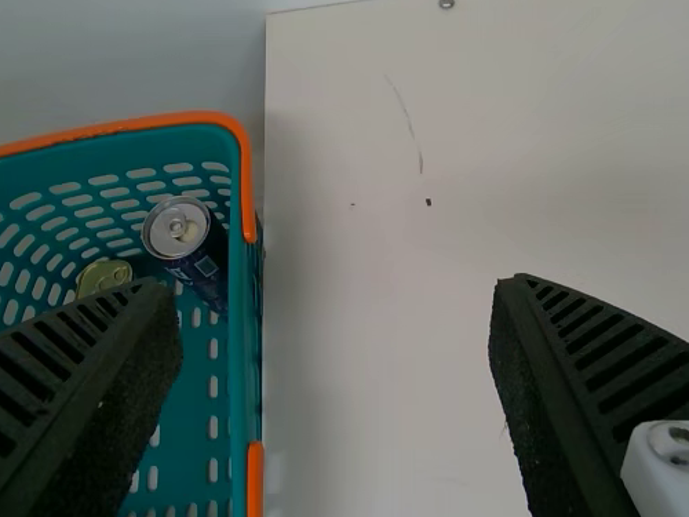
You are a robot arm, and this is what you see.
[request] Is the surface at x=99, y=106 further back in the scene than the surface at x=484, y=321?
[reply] yes
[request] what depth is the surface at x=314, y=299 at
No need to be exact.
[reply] approximately 389 millimetres
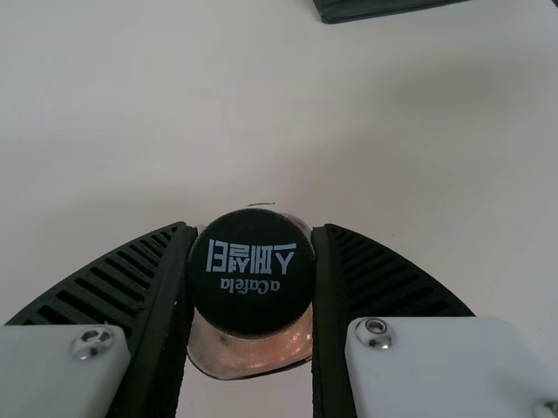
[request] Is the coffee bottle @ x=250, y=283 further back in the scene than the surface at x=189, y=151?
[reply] no
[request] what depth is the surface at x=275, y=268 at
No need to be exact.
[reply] approximately 101 millimetres
